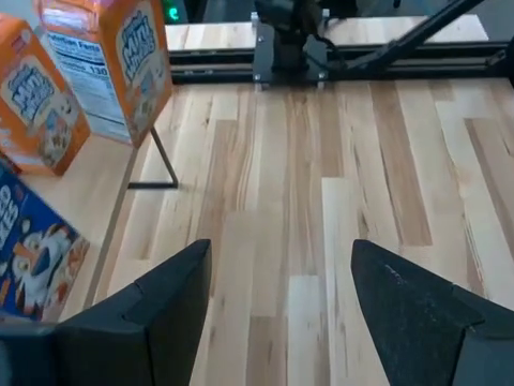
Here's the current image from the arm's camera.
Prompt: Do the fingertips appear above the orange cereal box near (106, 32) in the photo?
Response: no

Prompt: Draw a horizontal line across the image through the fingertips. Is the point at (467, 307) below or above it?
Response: below

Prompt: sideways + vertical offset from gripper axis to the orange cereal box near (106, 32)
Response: left by 4 inches, then up by 3 inches

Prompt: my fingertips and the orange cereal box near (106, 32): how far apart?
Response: 7 inches

